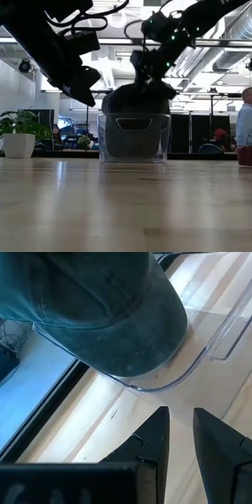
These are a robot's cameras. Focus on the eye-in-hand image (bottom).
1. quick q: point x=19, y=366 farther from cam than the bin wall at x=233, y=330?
Yes
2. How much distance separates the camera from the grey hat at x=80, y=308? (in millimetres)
221 mm
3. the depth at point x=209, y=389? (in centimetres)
24.7 cm
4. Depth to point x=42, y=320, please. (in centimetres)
23.0 cm
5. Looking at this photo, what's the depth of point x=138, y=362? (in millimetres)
271 mm
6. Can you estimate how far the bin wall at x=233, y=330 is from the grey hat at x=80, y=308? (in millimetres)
139 mm
